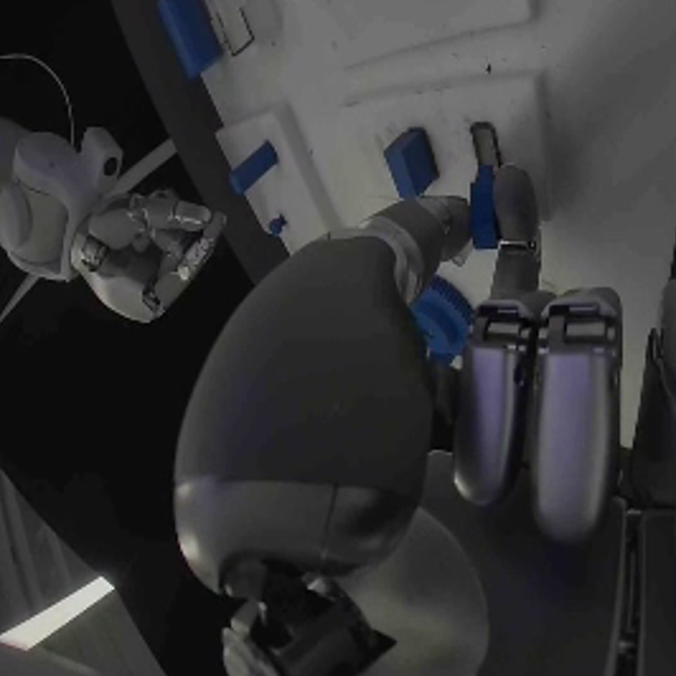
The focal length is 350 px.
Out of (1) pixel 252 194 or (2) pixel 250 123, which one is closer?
(2) pixel 250 123

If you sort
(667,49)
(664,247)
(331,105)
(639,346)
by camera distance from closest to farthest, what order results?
(667,49)
(664,247)
(639,346)
(331,105)

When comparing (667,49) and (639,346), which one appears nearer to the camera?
(667,49)

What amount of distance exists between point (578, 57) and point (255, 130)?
0.796 ft

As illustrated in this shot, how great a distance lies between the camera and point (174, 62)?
15.08 inches

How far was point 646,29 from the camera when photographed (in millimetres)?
53

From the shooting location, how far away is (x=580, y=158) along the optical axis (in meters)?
0.098

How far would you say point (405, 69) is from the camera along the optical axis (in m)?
0.135

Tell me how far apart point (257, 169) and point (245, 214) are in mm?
270

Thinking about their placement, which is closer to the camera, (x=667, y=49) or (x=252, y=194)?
(x=667, y=49)

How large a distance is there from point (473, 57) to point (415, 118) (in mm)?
37

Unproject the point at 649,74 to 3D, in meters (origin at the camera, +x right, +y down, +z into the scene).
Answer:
(0.090, -0.062, 0.061)

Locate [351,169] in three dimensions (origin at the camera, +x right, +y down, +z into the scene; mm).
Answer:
(6, -88, 218)

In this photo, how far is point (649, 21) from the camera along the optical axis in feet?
0.169

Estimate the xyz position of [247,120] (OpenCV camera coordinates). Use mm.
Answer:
(-81, -136, 262)

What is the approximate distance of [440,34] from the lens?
10.2cm

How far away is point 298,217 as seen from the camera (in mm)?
298

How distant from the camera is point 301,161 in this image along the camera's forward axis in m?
0.245

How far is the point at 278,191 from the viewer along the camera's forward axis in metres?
0.298

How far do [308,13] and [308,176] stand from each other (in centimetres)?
10.4

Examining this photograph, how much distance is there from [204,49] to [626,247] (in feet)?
1.005

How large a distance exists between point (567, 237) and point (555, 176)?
2.6 cm

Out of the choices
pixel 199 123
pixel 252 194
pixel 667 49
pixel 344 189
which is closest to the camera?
pixel 667 49
